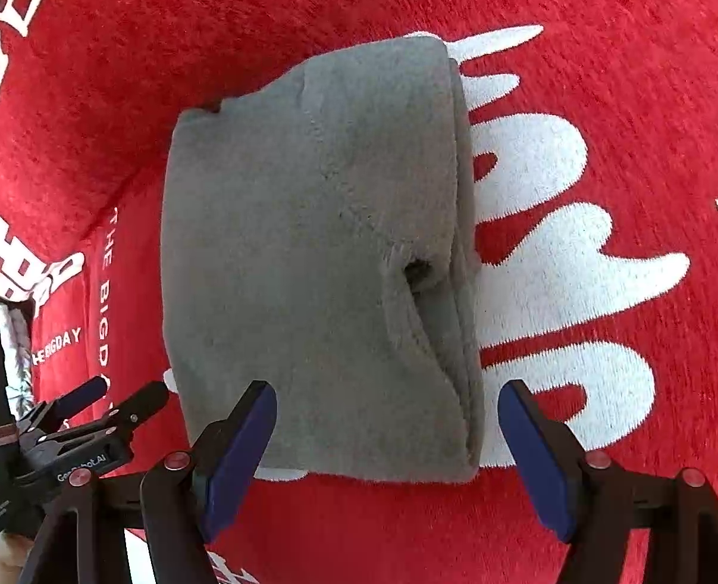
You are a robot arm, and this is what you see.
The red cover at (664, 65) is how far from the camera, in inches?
about 5.6 inches

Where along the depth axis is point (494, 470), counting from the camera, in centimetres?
about 16.2 centimetres

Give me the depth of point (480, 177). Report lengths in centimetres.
about 18.6 centimetres

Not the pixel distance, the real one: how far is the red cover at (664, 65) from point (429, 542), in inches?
about 13.4 inches

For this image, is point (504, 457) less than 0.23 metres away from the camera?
yes

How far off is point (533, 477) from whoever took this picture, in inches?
about 3.1 inches

